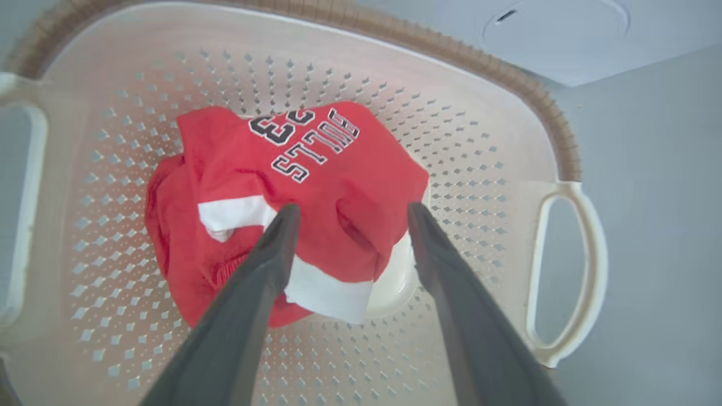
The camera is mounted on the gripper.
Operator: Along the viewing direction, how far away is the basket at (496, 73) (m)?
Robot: ~0.166 metres
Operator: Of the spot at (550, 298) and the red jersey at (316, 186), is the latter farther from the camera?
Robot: nope
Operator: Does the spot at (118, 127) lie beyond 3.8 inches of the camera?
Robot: yep
